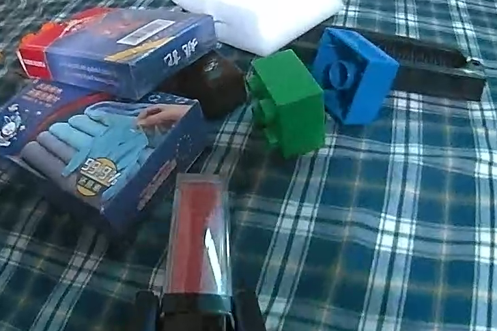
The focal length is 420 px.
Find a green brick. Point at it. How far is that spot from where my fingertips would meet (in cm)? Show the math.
Where the fingertips would meet: pixel (197, 313), depth ≈ 12.9 cm
Green brick: pixel (287, 107), depth ≈ 15.0 cm
Forward = object depth - fingertip depth = 15.0 - 12.9 = 2.1 cm
Right of the fingertips ≈ 3.3 cm
Down from the fingertips ≈ -7.0 cm
Distance = √(forward² + right² + down²) = √(2.1² + 3.3² + (-7.0)²) = 8.0 cm
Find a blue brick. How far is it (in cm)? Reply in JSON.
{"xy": [356, 80], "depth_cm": 15.6}
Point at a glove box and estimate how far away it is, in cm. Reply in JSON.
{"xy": [100, 148], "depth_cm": 15.9}
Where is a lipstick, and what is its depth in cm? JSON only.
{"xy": [202, 237], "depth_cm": 12.5}
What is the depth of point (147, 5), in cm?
28.9
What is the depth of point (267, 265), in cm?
14.3
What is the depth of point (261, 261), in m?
0.14
